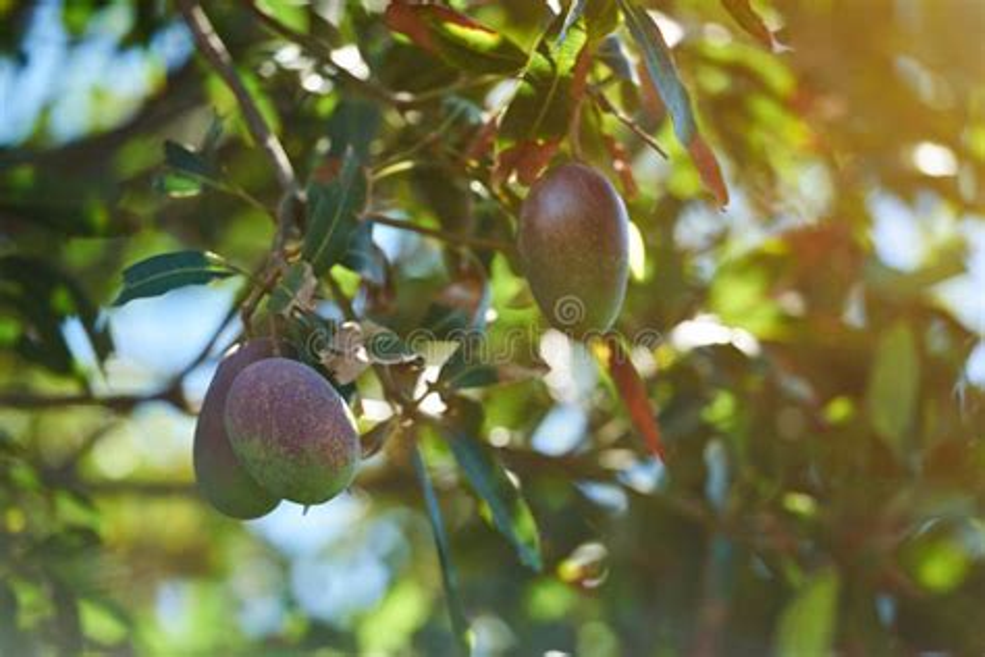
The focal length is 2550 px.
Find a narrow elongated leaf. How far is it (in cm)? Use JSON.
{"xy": [543, 102], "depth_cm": 152.7}
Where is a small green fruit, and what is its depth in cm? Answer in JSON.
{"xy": [219, 450], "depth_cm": 143.1}
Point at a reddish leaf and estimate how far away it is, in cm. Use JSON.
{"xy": [634, 396], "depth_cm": 165.4}
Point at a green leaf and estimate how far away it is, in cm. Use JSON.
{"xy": [495, 487], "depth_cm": 163.0}
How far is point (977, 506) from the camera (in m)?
2.112
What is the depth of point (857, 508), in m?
2.123
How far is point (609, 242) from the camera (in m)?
1.461
